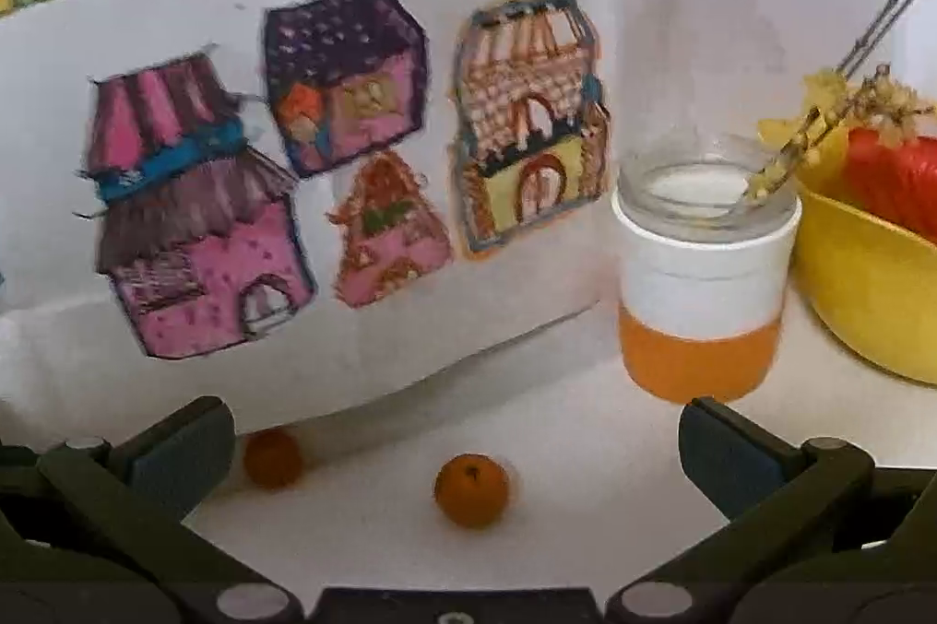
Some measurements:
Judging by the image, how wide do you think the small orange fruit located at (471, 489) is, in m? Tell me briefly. 0.029 m, roughly.
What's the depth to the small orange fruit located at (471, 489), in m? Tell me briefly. Around 0.251 m.
